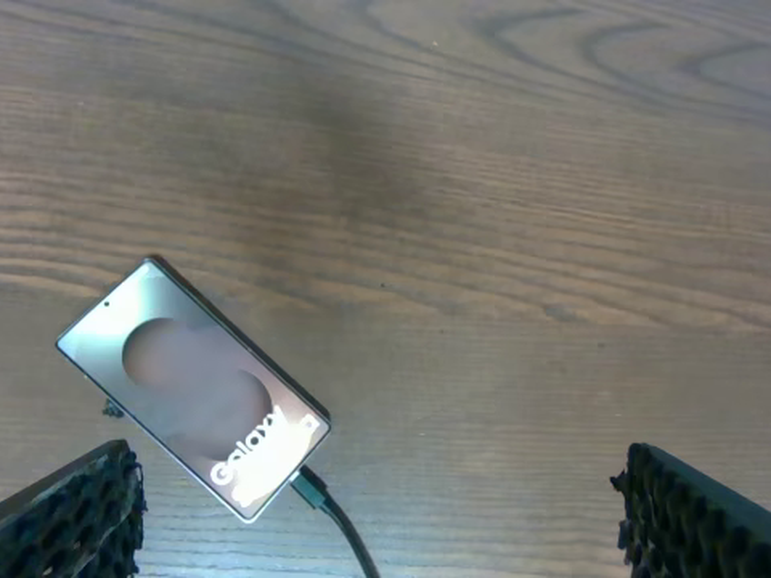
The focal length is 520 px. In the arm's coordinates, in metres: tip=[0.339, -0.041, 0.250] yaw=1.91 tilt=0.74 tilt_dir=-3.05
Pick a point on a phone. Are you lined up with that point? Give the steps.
Phone: at (172, 362)
Where the gripper would land if it went straight down: (308, 440)
Gap right in the picture ≈ -0.087 m
Gap up in the picture ≈ 0.048 m
Picture right, in the arm's axes = (cos(yaw), sin(yaw)) = (cos(1.91), sin(1.91)) = (-0.333, 0.943)
Picture up, in the arm's axes = (-sin(yaw), cos(yaw)) = (-0.943, -0.333)
Move = gap right × picture right + gap up × picture up = -0.087 × (-0.333, 0.943) + 0.048 × (-0.943, -0.333) = (-0.016, -0.098) m
Goal = tip + move = (0.339, -0.041) + (-0.016, -0.098) = (0.323, -0.139) m
Length of the move = √((-0.016)² + (-0.098)²) = 0.099 m
Lined up (within 0.02 m)? 0.099 ≥ 0.02, so no
